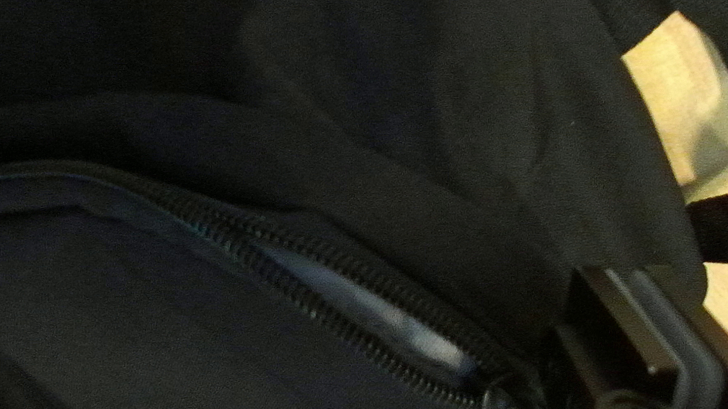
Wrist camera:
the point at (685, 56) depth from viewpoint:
25 cm.
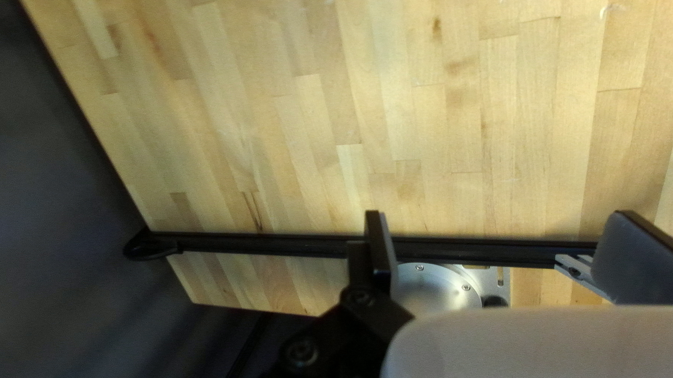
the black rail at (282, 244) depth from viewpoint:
48 cm.
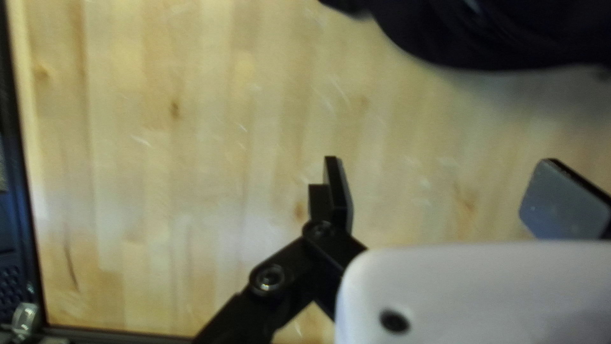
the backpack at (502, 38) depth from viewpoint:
25 cm.
